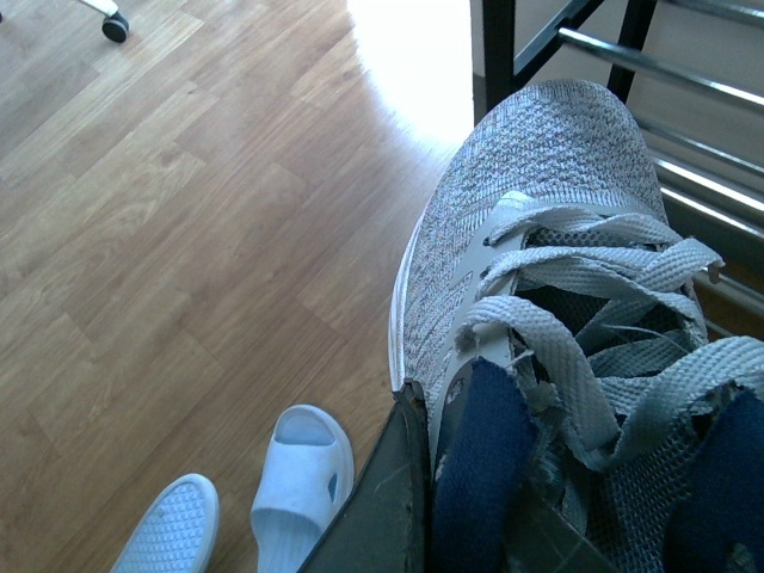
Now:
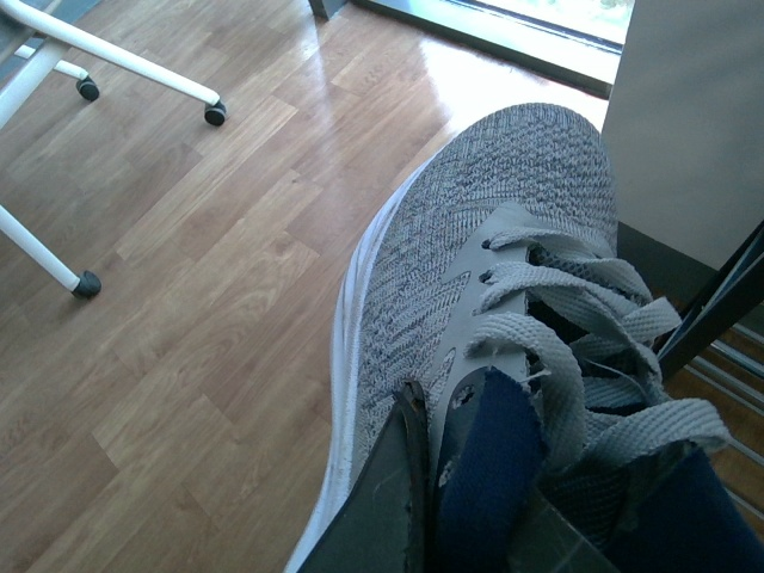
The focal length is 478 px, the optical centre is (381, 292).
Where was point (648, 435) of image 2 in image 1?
moved
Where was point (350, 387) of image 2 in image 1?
moved
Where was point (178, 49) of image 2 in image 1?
hidden
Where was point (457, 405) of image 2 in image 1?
on the gripper
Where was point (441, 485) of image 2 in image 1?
on the gripper
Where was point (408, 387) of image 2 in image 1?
on the gripper
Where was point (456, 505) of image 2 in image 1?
on the gripper
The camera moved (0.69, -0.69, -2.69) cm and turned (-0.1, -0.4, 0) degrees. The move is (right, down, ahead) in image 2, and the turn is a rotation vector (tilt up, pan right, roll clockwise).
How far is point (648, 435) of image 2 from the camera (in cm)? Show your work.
Same point in image 1: it moved, so can't triangulate
Depth ~ 8.5 cm
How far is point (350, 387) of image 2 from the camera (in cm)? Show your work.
Same point in image 1: it moved, so can't triangulate
Depth ~ 12.2 cm
